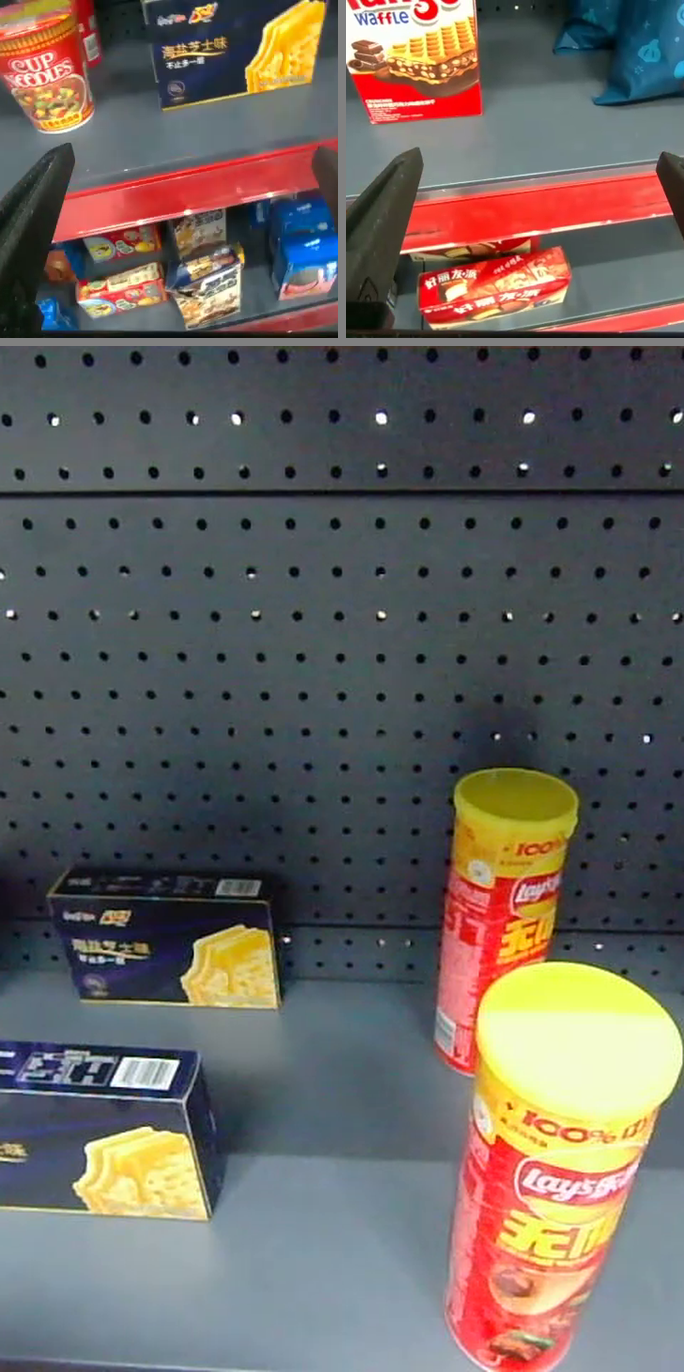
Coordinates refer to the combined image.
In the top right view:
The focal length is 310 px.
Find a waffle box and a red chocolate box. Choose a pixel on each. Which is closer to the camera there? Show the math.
Waffle box: pixel (414, 56), depth ≈ 23.4 cm
Red chocolate box: pixel (492, 282), depth ≈ 48.0 cm
Comparison: 23.4 < 48.0
Closer to the camera: waffle box
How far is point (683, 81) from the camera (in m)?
0.262
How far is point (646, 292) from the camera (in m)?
0.578
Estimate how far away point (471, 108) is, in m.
0.274
